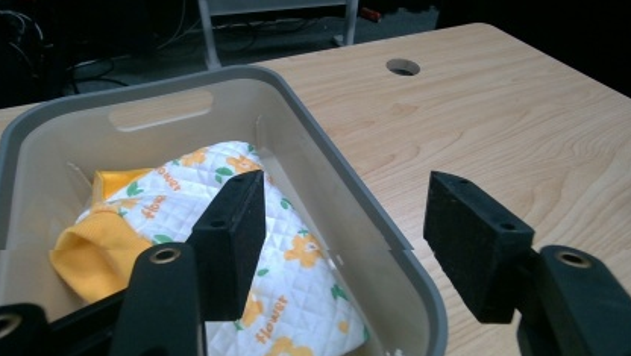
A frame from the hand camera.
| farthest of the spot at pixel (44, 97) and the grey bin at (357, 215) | spot at pixel (44, 97) |
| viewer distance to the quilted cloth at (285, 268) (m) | 0.225 |
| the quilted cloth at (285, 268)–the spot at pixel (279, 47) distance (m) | 1.808 |
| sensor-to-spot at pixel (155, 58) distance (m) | 1.708 |
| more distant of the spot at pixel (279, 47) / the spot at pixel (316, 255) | spot at pixel (279, 47) |
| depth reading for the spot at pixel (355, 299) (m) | 0.248 |
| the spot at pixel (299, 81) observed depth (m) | 0.436 |
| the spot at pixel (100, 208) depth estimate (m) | 0.215 |
